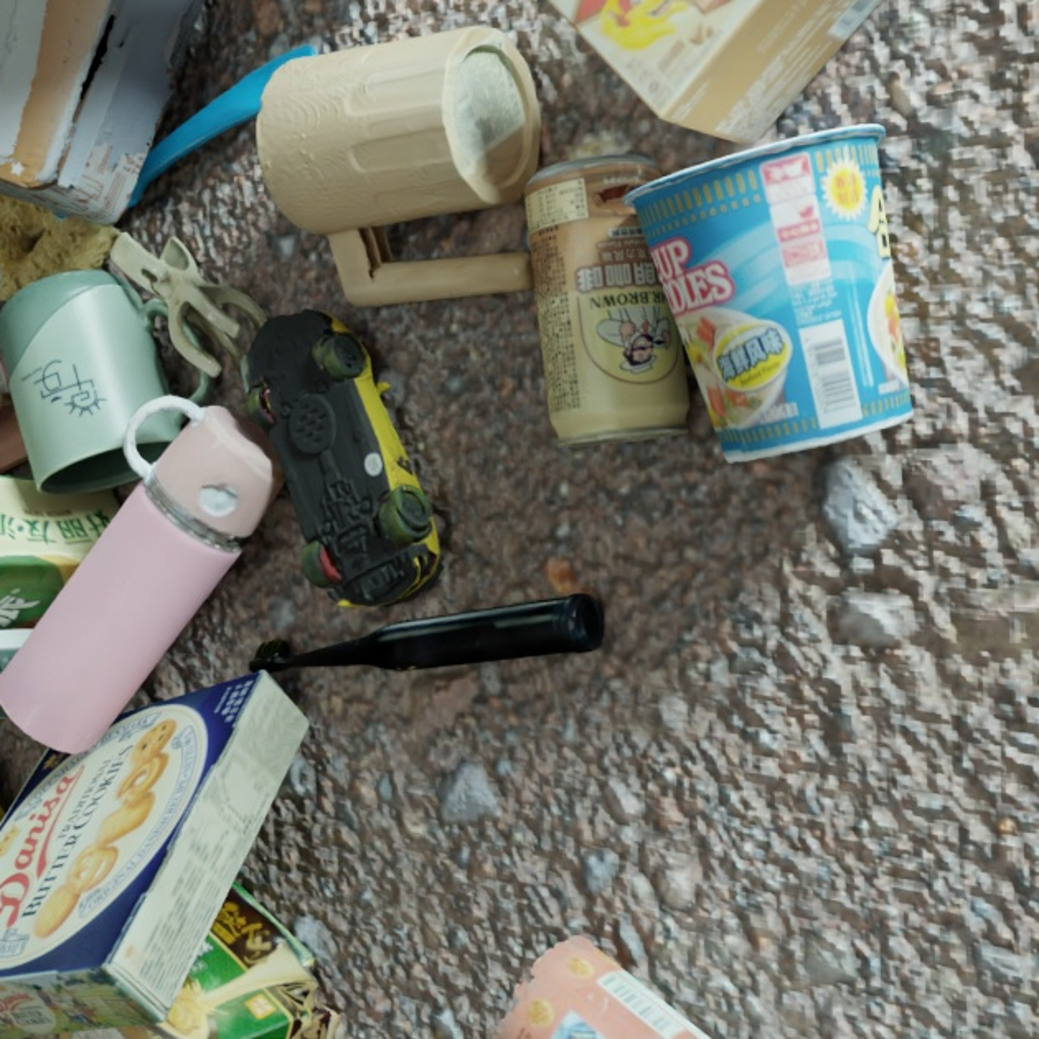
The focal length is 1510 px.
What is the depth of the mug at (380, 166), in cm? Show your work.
Opposite edges: (257, 151), (540, 151)
Actual size ~ 13.0 cm
Size in pixels = 540 - 257 = 283 px
Distance from the camera = focal length * actual size / size in pixels = 1510 * 13.0 / 283 = 69.4 cm
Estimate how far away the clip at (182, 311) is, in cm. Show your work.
Opposite edges: (112, 242), (243, 351)
Actual size ~ 9.2 cm
Size in pixels = sqrt((243 - 112)**2 + (351 - 242)**2) = 170 px
Distance from the camera = focal length * actual size / size in pixels = 1510 * 9.2 / 170 = 81.7 cm
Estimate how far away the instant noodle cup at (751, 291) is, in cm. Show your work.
Opposite edges: (748, 148), (834, 442)
Actual size ~ 11.5 cm
Size in pixels = sqrt((834 - 748)**2 + (442 - 148)**2) = 306 px
Distance from the camera = focal length * actual size / size in pixels = 1510 * 11.5 / 306 = 56.7 cm
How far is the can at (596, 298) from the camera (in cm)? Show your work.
Opposite edges: (589, 158), (624, 439)
Actual size ~ 11.9 cm
Size in pixels = sqrt((624 - 589)**2 + (439 - 158)**2) = 283 px
Distance from the camera = focal length * actual size / size in pixels = 1510 * 11.9 / 283 = 63.5 cm
